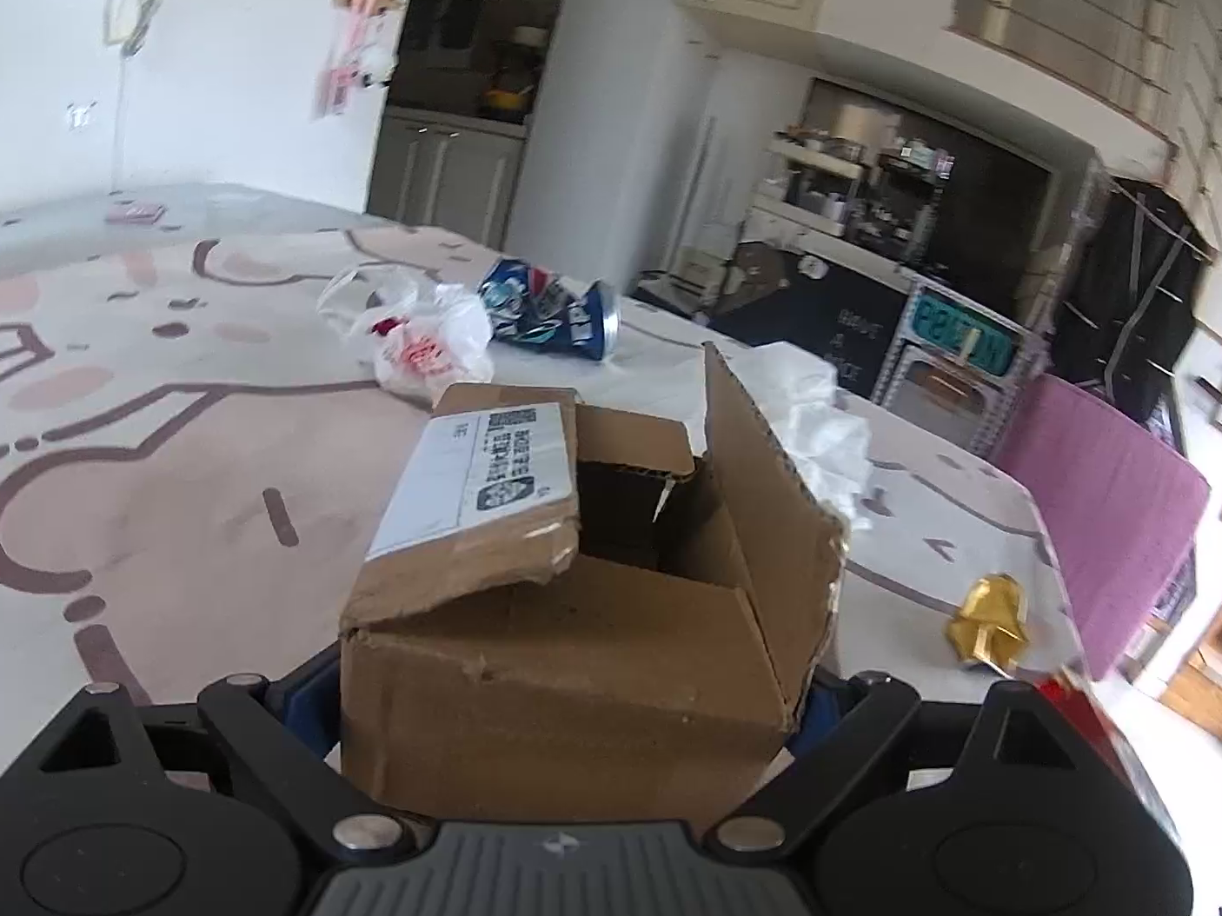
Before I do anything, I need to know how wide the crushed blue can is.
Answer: About 10.0cm across.
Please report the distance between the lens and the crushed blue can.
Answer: The camera is 45.1cm from the crushed blue can.
